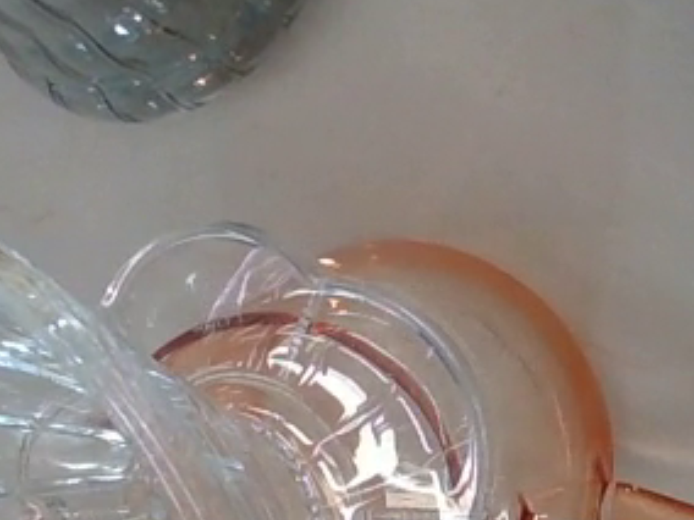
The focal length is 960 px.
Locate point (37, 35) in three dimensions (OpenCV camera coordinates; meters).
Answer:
(-0.072, -0.052, 0.224)

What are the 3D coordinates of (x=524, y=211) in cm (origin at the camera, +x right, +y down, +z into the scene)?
(4.3, -1.2, 24.1)

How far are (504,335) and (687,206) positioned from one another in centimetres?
5.1

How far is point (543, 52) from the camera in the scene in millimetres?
241

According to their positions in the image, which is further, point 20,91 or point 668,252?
point 20,91

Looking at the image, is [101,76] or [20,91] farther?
[20,91]

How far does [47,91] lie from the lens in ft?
0.889

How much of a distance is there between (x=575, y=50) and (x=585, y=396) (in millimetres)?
83

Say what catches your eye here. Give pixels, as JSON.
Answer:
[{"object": "pink glass dripper", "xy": [455, 411]}]

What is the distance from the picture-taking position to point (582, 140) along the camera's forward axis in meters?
0.237

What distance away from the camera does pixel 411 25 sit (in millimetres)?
253

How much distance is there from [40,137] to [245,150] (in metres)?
0.071

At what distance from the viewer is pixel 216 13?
0.232 metres

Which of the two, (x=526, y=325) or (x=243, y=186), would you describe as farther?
(x=243, y=186)

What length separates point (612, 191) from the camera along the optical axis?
234 mm

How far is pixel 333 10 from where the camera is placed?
0.854 ft

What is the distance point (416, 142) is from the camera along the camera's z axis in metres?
0.252

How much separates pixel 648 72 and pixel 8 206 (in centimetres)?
19.0
